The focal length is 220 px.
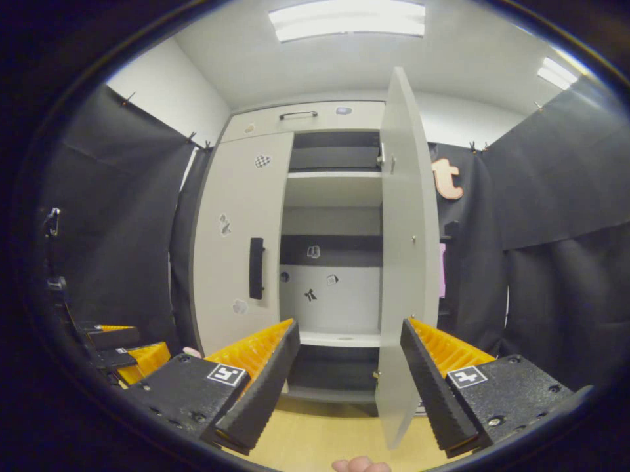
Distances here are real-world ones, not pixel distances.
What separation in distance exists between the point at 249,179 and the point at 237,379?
1.782ft

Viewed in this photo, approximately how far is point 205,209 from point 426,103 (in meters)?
1.794

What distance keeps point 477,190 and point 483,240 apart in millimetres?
356

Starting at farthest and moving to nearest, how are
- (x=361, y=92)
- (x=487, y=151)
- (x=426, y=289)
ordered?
(x=361, y=92) > (x=487, y=151) > (x=426, y=289)

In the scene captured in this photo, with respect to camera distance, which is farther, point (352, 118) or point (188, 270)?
point (188, 270)

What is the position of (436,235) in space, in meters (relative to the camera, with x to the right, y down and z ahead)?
(0.119, -0.002, 0.183)

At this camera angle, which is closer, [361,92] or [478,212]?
[478,212]

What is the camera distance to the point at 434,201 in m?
0.191

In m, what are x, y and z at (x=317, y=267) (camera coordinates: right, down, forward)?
(0.007, 0.132, 0.783)

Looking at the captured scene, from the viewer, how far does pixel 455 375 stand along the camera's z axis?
0.055 metres

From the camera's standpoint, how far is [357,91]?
61.37 inches

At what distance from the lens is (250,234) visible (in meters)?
0.502

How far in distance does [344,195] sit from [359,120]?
269 millimetres

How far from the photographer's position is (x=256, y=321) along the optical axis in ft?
1.534

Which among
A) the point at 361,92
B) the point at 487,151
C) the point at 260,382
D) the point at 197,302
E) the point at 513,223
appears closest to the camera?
the point at 260,382

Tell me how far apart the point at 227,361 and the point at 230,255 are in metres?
0.450

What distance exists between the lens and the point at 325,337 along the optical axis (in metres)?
0.477

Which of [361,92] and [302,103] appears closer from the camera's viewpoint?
[302,103]

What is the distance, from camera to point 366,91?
5.094 ft

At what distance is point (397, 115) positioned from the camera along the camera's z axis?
281 mm

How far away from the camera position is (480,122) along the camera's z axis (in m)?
1.116

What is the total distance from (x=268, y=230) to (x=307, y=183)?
17.6cm

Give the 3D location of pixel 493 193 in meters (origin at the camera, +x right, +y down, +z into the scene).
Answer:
(1.035, -0.307, 0.889)
